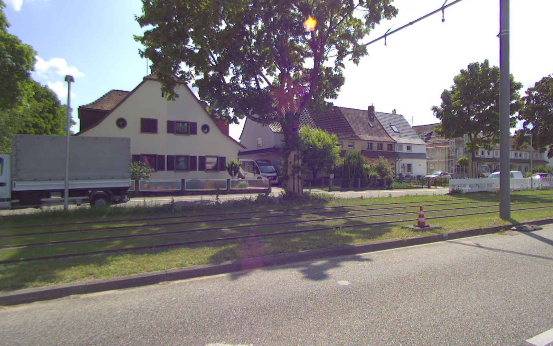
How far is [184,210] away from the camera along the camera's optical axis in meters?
12.6

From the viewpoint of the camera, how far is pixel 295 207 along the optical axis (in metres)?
14.1

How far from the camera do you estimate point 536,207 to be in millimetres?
13908

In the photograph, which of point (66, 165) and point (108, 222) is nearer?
point (108, 222)

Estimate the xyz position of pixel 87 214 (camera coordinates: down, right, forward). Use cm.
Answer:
(129, -623, 1138)

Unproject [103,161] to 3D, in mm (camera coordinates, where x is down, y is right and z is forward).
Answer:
(-435, -6656, 13290)

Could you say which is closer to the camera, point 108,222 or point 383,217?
point 108,222

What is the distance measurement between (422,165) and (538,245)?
45.9m

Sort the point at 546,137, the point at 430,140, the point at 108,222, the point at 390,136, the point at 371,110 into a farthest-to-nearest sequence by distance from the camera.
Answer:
the point at 430,140 > the point at 371,110 > the point at 390,136 > the point at 546,137 > the point at 108,222

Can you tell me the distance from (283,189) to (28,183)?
1084 cm

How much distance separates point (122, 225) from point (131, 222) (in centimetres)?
45

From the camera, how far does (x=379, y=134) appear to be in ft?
153

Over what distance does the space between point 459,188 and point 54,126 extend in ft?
138

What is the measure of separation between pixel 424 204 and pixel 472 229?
660 cm

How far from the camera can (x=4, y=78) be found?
464 inches

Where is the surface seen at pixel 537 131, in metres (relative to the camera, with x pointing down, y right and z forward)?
(-3.92, 26.10, 33.34)

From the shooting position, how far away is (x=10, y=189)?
39.4 feet

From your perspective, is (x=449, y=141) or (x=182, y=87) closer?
(x=182, y=87)

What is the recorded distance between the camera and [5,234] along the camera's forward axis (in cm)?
821

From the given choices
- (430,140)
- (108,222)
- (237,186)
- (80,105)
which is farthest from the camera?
(430,140)

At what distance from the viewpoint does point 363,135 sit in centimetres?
4450

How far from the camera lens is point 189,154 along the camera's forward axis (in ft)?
94.7

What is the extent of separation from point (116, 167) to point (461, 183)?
73.4 feet
